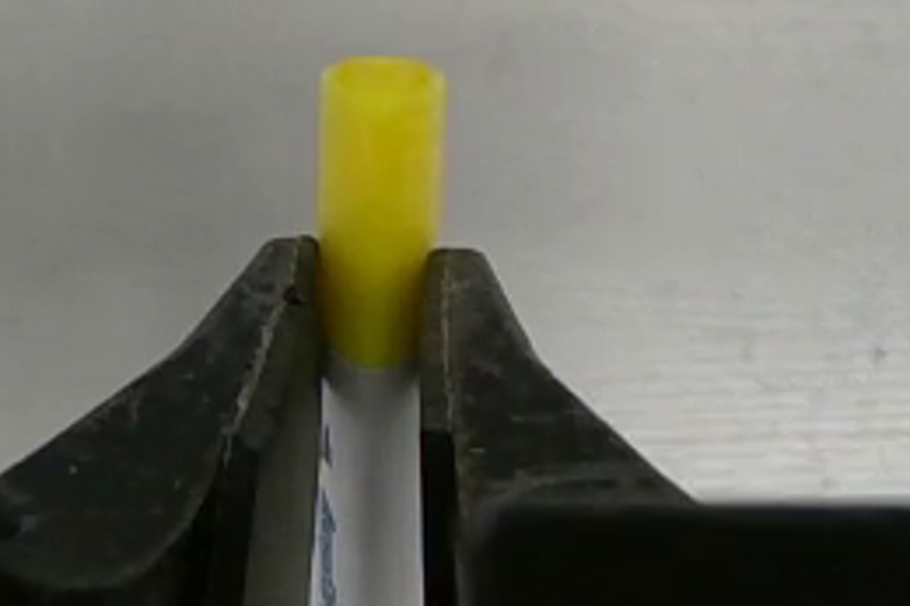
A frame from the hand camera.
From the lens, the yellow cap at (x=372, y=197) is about 5 inches away.
